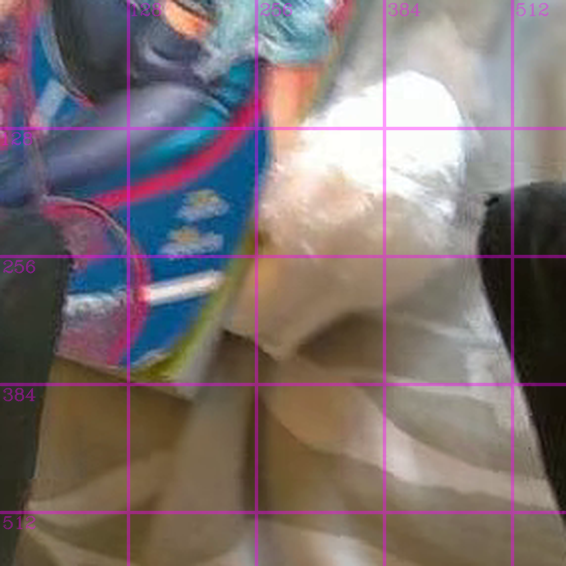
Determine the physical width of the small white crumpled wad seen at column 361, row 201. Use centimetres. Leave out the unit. 4.6
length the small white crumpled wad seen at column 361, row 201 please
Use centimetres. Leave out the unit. 7.2
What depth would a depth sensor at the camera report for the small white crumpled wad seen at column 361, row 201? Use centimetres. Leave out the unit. 16.7
